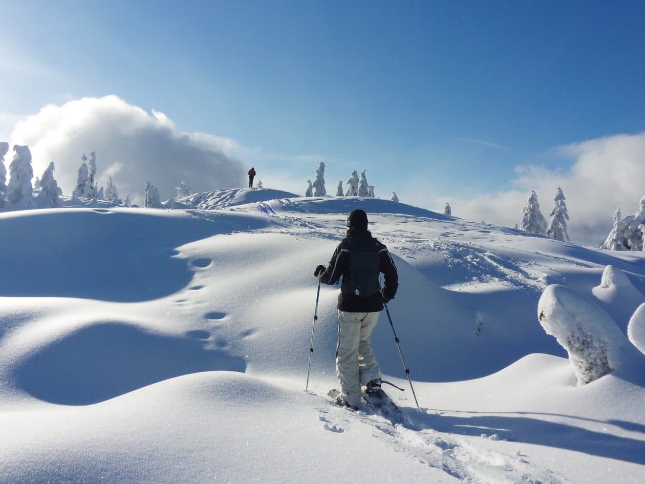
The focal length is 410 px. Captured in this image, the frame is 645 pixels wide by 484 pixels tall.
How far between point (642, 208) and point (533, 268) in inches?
1436

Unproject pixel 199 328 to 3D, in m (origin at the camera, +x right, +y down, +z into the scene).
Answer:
(-2.35, 1.65, 8.00)

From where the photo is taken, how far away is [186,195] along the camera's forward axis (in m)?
70.6

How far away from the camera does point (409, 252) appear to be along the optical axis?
44.2ft

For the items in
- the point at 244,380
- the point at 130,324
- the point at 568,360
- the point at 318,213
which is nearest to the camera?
the point at 244,380

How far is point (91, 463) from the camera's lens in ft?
8.59

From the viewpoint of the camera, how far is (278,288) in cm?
929

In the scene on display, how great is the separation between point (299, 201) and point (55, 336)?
2917cm

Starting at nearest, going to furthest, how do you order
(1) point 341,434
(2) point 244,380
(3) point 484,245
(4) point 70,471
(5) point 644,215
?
(4) point 70,471 < (1) point 341,434 < (2) point 244,380 < (3) point 484,245 < (5) point 644,215

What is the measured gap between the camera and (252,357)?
7.21 metres

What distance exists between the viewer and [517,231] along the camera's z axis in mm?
25322

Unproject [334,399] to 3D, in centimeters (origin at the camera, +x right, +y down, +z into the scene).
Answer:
(16, 211, 557)

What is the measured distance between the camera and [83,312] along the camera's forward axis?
7809 mm

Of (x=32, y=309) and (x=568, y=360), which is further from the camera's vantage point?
(x=32, y=309)

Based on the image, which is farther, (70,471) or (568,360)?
(568,360)

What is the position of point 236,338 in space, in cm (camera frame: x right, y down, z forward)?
(-159, 179, 770)

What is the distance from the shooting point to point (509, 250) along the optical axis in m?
15.7

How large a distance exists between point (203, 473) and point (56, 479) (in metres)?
0.84

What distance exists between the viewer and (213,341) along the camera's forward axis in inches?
301

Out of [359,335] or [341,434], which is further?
[359,335]

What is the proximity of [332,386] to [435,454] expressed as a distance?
2808 millimetres

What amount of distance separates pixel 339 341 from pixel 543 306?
257 cm

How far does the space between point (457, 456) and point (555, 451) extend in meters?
0.87
